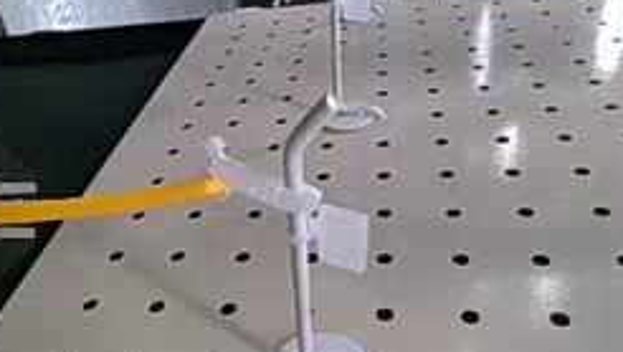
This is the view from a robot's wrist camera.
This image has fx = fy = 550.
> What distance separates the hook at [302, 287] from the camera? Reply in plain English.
In camera coordinates, the hook at [302, 287] has a depth of 5.8 inches.
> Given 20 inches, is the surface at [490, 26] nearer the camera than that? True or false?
True
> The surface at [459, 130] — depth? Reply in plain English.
Relative to the camera, the surface at [459, 130] sits at a depth of 11.6 inches.
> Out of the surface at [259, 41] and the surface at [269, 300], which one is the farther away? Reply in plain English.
Between the surface at [259, 41] and the surface at [269, 300], the more distant from the lens is the surface at [259, 41].
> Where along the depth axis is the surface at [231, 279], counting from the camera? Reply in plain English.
Along the camera's viewing axis, the surface at [231, 279] is 8.5 inches out.
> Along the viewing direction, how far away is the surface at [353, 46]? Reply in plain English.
The picture puts the surface at [353, 46] at a depth of 15.9 inches.
